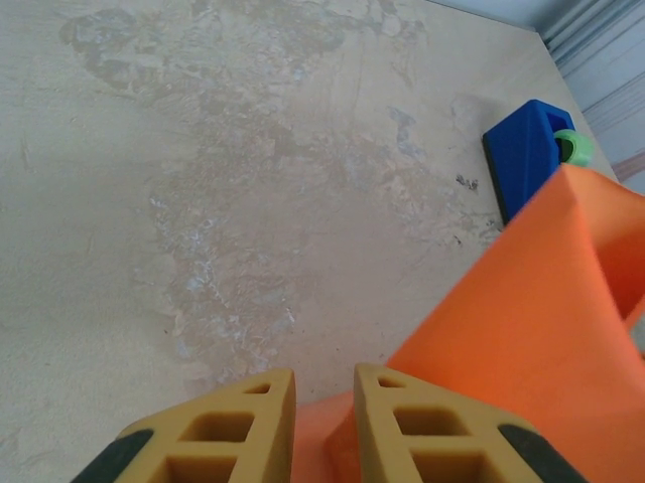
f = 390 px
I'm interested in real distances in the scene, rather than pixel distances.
The distance separating the spot at column 293, row 74 and the spot at column 432, row 216 is roughly 17.7 cm.
The depth of the spot at column 494, row 213 is 39.7 cm.
The spot at column 432, row 216 lies at roughly 35.5 cm from the camera.
The vector from the spot at column 244, row 414 to the spot at column 28, row 424 has a length of 17.3 cm.
Going straight from the spot at column 271, row 356 to the spot at column 494, row 213 covers 27.6 cm.
Along the camera's viewing axis, the spot at column 271, row 356 is 24.3 cm out.
